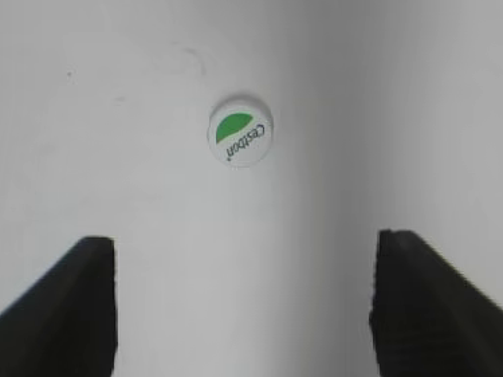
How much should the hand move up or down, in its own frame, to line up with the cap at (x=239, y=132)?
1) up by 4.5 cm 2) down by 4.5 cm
2
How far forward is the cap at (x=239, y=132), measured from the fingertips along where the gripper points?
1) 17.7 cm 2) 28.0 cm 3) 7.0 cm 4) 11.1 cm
1
